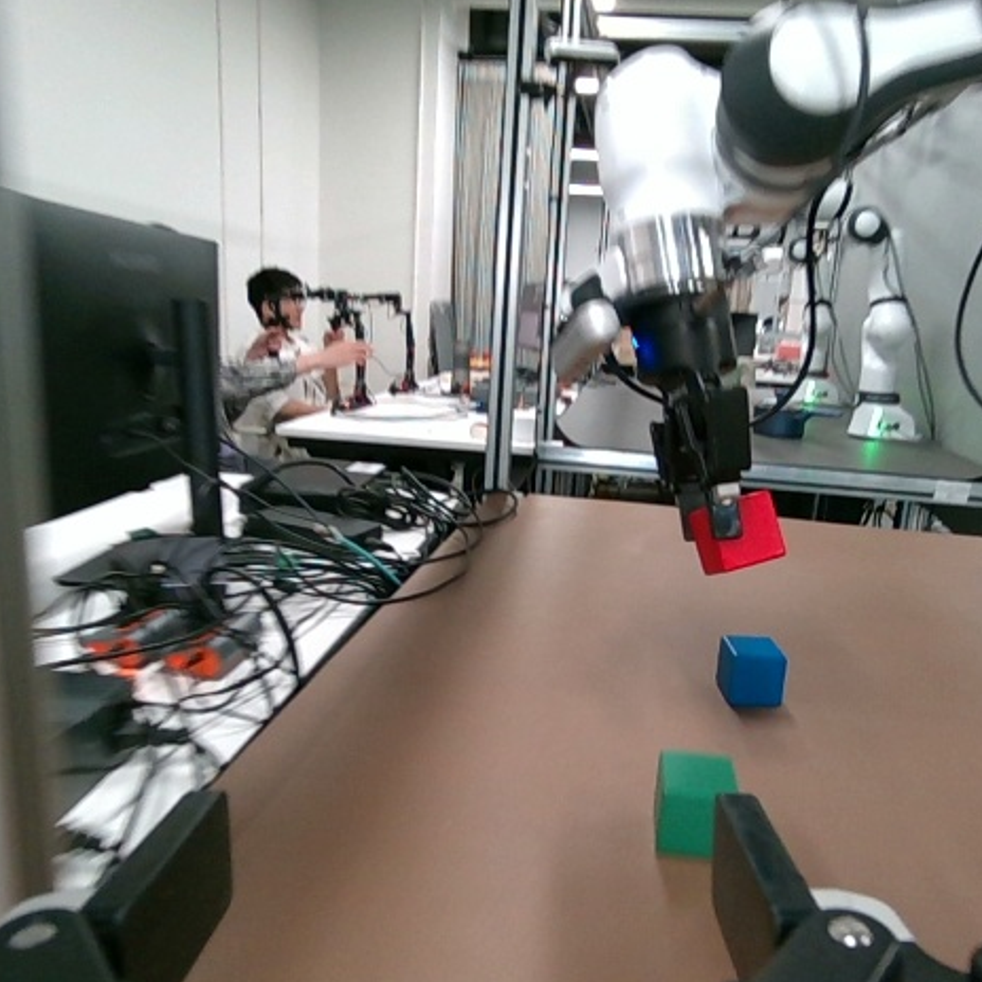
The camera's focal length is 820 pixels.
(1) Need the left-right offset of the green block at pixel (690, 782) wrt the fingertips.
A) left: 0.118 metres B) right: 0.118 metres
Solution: B) right: 0.118 metres
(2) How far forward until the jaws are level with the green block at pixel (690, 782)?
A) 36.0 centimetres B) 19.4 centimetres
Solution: A) 36.0 centimetres
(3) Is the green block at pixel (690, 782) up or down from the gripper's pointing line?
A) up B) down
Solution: B) down
